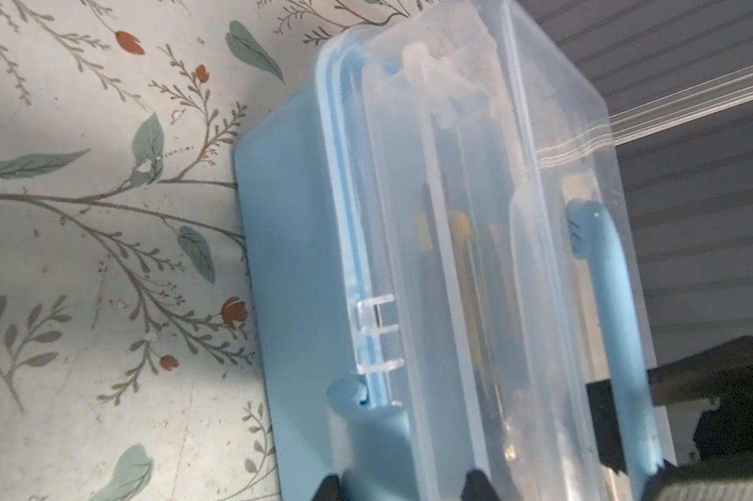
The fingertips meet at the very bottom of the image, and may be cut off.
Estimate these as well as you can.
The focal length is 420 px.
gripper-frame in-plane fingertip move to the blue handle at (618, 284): right: 6.0 cm; up: 3.1 cm
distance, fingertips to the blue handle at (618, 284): 7.6 cm
